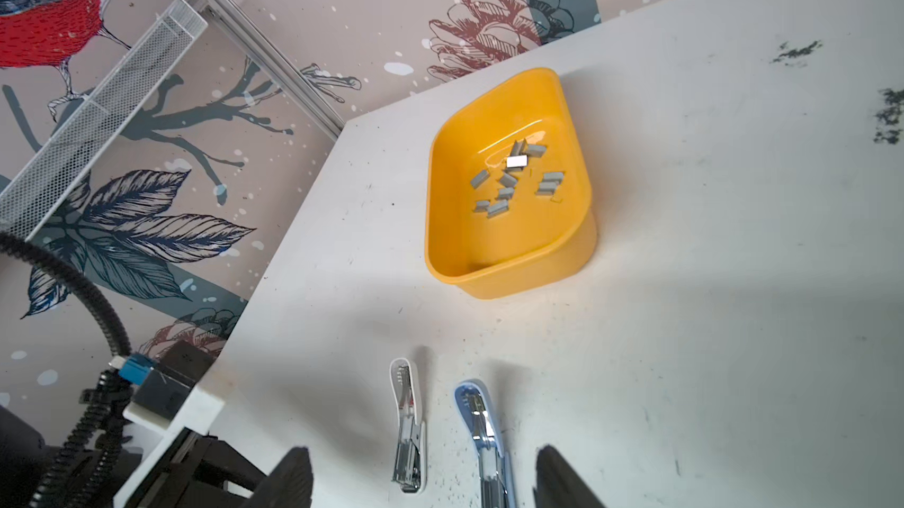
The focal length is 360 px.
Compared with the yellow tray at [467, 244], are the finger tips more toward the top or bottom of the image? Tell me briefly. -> The finger tips are closer to the bottom edge than the yellow tray at [467, 244].
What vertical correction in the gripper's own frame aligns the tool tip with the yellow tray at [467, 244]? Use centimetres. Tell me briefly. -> Go 8.6 centimetres down.
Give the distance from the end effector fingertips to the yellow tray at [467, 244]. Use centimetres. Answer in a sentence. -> Measured from the fingertips, the yellow tray is 33.7 centimetres away.
